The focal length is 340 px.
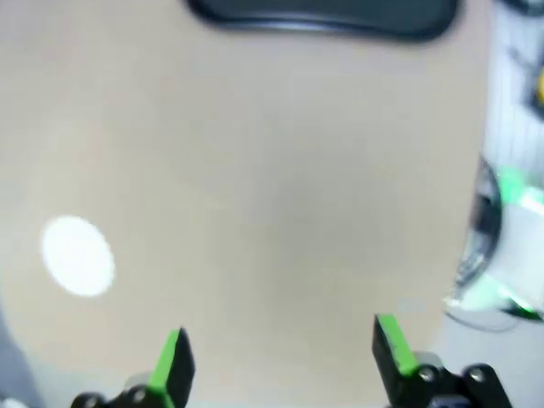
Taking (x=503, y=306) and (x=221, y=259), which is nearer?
(x=221, y=259)

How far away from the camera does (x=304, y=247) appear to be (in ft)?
1.062

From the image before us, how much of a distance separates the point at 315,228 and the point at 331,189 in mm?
40

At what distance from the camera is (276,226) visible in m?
0.320

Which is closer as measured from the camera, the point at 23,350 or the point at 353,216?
the point at 353,216

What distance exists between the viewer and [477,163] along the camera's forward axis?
0.962ft

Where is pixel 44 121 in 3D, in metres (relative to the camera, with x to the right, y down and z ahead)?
(-0.249, -0.093, 0.306)

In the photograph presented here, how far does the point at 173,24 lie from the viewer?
0.280 m

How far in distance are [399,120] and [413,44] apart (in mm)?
75

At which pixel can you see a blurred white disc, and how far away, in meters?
[80,256], 0.340 meters

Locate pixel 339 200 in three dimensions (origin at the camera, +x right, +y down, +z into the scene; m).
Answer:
(0.063, -0.004, 0.311)

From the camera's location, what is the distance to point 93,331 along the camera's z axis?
365mm

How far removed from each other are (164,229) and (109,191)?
2.78 inches

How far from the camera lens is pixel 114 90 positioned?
0.296 meters

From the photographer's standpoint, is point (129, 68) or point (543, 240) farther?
point (543, 240)

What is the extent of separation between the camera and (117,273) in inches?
13.44

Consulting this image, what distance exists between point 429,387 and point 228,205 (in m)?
0.256

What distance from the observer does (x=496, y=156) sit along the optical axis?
425 mm
